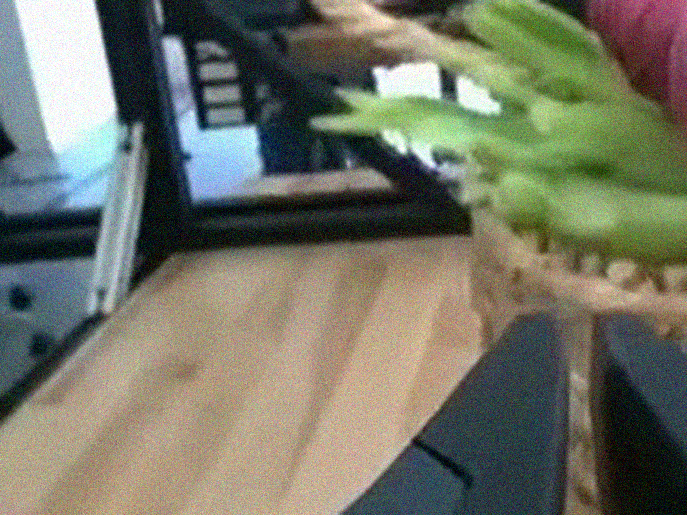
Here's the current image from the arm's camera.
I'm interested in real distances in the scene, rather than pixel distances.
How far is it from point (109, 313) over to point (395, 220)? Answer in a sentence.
The real-world distance between point (109, 313) and point (395, 220) is approximately 21.5 cm.
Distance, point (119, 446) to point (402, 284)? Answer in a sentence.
Going straight from point (119, 446) to point (402, 284) covers 22.8 cm.
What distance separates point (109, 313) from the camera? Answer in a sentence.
The z-distance from the camera to point (109, 313) is 76.3 cm.
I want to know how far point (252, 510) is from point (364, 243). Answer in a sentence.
The segment joining point (252, 510) and point (364, 243) has a length of 33.9 cm.
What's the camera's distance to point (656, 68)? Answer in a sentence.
The range from the camera to point (656, 68) is 25.4 cm.
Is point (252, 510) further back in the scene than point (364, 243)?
Nope.
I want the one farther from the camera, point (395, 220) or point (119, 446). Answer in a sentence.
Of the pair point (395, 220) and point (119, 446), the one farther out is point (395, 220).
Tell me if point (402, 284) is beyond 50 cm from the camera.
Yep.
